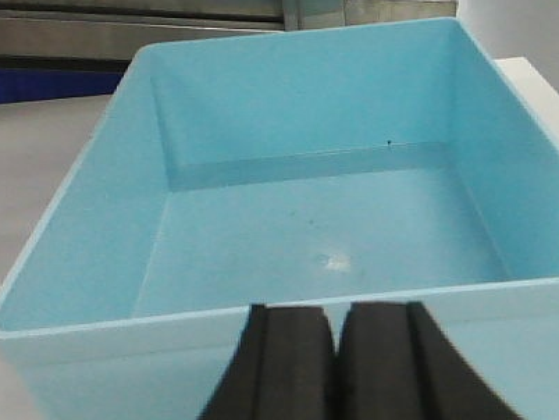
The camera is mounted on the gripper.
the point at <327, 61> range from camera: 0.50 m
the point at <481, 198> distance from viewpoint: 0.44 m
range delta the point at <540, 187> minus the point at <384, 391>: 0.24 m
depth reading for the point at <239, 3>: 0.70 m
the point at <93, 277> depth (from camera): 0.35 m
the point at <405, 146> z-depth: 0.53 m
